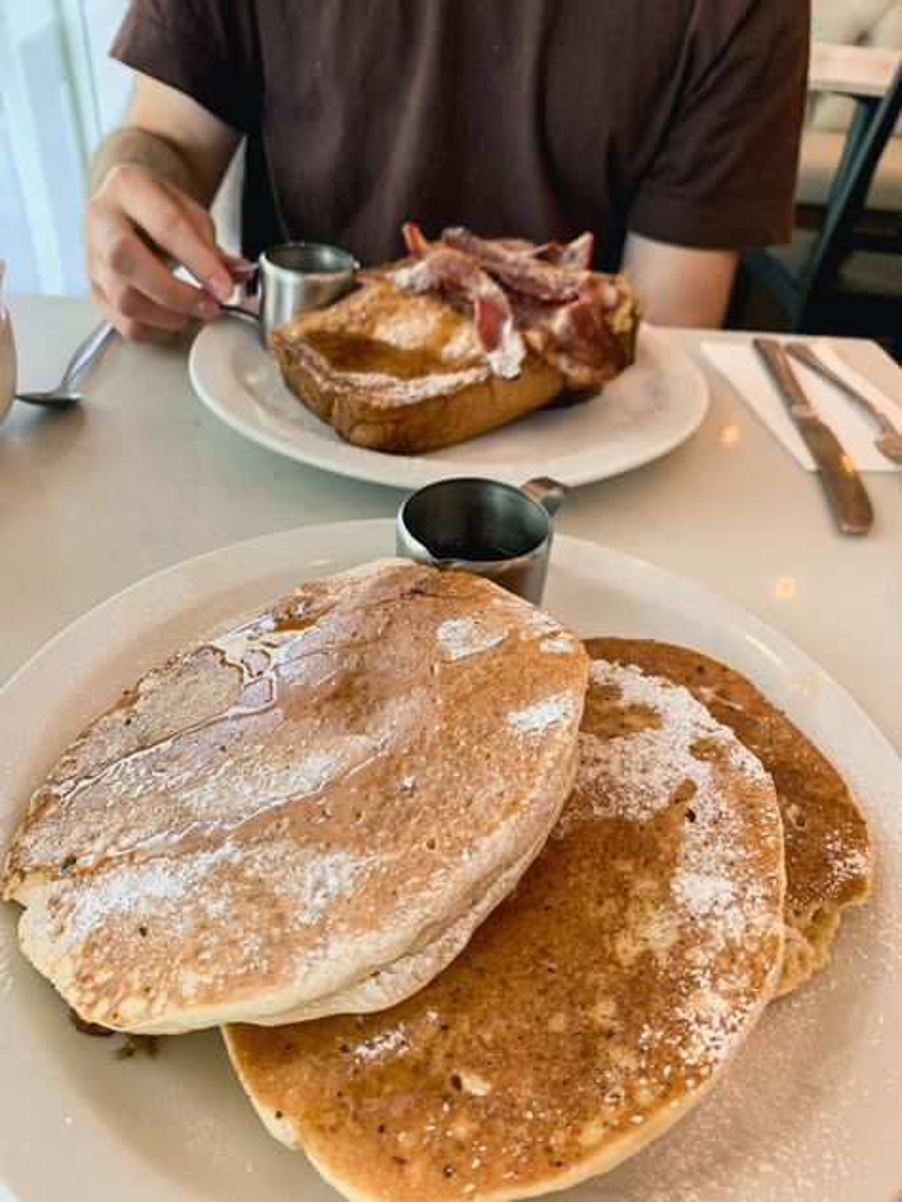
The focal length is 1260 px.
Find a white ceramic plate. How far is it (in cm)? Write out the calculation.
Position in the image: (493, 453)
Endpoints: (208, 407), (695, 426)
Size in pixels = sqrt((695 - 208)^2 + (426 - 407)^2) = 487 px
Physical size: about 25.1 cm
Depth = focal length * physical size / size in pixels = 1260 * 25.1 / 487 = 64.9 cm
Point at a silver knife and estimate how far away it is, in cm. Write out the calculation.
Position in the image: (821, 444)
Endpoints: (764, 339), (866, 531)
Size in pixels = sqrt((866 - 764)^2 + (531 - 339)^2) = 217 px
Physical size: about 11.1 cm
Depth = focal length * physical size / size in pixels = 1260 * 11.1 / 217 = 64.5 cm
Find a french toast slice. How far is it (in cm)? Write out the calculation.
Position in the image: (404, 371)
Endpoints: (271, 341), (556, 394)
Size in pixels = sqrt((556 - 271)^2 + (394 - 341)^2) = 290 px
Physical size: about 14.8 cm
Depth = focal length * physical size / size in pixels = 1260 * 14.8 / 290 = 64.3 cm
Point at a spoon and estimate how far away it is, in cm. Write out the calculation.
Position in the image: (71, 371)
Endpoints: (42, 404), (111, 326)
Size in pixels = sqrt((111 - 42)^2 + (404 - 326)^2) = 104 px
Physical size: about 5.6 cm
Depth = focal length * physical size / size in pixels = 1260 * 5.6 / 104 = 67.8 cm
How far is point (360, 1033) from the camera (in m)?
0.399
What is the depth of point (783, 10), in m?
0.778
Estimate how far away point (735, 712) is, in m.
0.492
